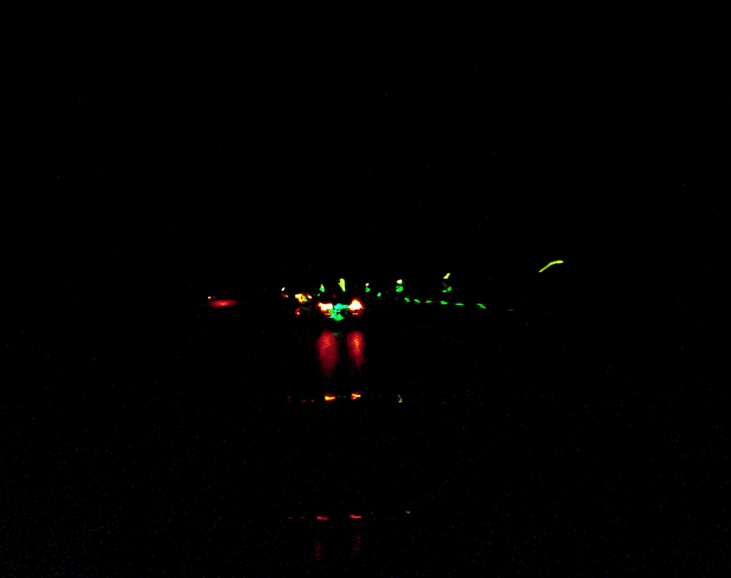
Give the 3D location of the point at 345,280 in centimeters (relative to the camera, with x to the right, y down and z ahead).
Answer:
(-365, -103, 3936)

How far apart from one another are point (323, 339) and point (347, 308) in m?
1.97

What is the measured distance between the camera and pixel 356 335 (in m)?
10.6

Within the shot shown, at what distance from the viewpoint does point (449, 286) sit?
16905 millimetres

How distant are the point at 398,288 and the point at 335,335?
14.7 meters

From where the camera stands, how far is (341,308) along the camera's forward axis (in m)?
11.1

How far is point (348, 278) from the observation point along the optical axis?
3934cm

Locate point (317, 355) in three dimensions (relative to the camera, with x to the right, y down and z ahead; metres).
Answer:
(-1.36, 1.73, 7.05)

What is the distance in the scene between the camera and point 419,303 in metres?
19.8

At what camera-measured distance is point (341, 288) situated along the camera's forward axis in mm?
39291

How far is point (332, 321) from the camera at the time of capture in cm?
1090

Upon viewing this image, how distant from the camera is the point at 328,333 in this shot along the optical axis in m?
10.8

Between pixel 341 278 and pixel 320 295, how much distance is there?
8.34 m

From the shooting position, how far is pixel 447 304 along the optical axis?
16.2 metres

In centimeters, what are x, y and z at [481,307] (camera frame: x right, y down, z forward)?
(511, 90, 1261)
